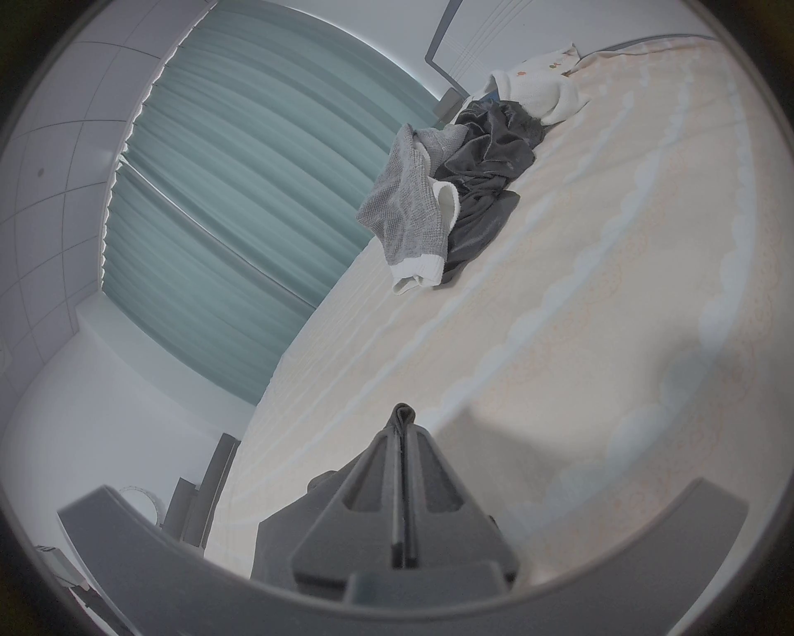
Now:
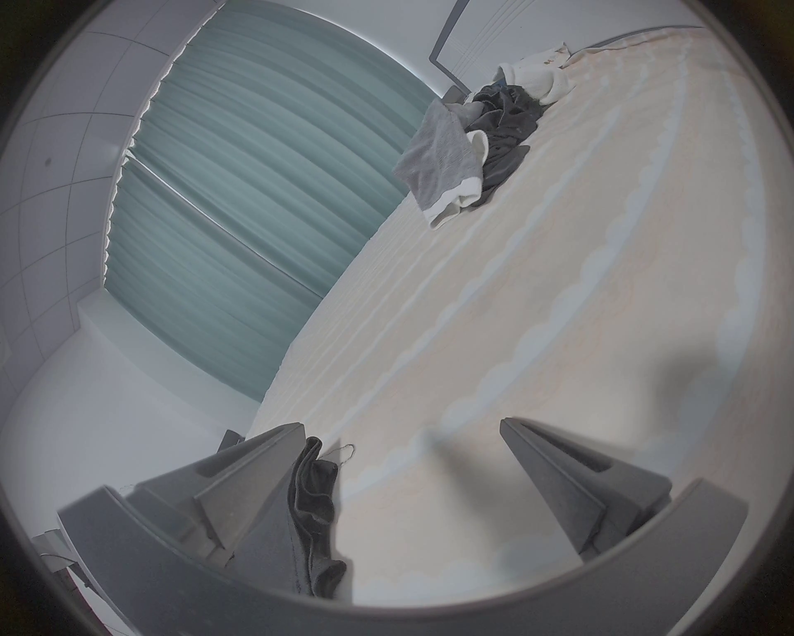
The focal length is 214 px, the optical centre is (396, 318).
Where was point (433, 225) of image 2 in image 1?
[397, 289]
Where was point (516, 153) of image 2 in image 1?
[498, 210]
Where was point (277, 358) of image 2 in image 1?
[273, 365]
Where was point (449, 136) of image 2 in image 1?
[412, 184]
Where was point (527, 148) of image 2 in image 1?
[516, 200]
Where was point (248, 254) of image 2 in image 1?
[241, 264]
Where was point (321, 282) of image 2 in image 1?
[315, 292]
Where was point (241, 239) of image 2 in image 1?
[234, 249]
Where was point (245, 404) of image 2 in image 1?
[242, 409]
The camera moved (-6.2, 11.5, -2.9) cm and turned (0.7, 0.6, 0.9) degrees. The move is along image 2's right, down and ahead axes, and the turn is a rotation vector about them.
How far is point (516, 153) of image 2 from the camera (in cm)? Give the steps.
Match in image 1: (498, 210)
Lens distortion: too large to triangulate
Depth by eye ≈ 22.0 cm
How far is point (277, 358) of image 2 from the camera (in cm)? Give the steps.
Match in image 1: (273, 365)
Lens distortion: too large to triangulate
Depth by eye ≈ 194.1 cm
